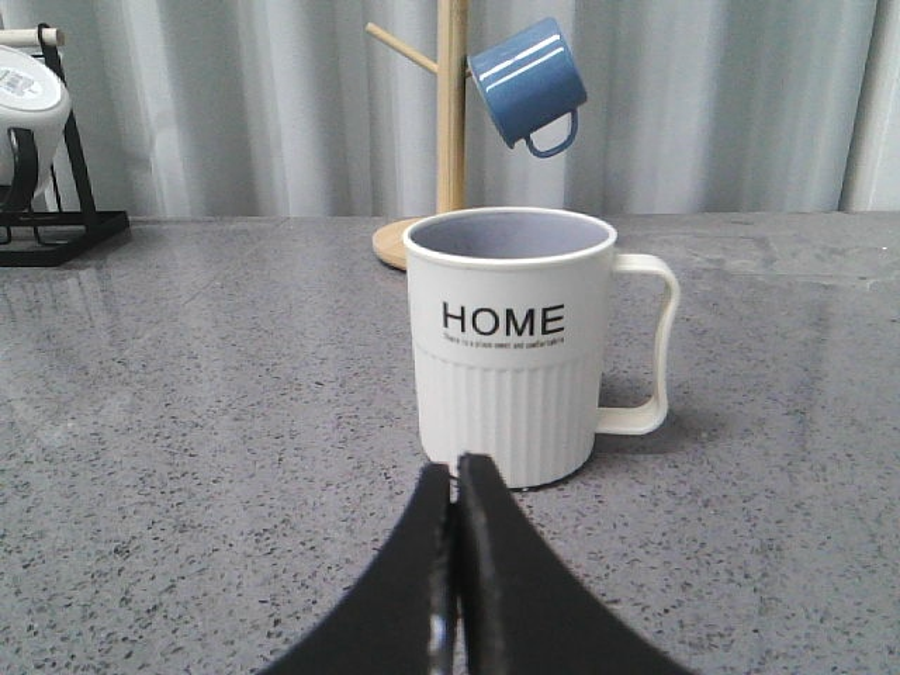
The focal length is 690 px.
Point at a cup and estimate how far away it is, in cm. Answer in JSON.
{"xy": [513, 353], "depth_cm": 24.0}
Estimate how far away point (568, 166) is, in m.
0.67
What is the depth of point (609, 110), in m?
0.65
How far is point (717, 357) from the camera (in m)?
0.37
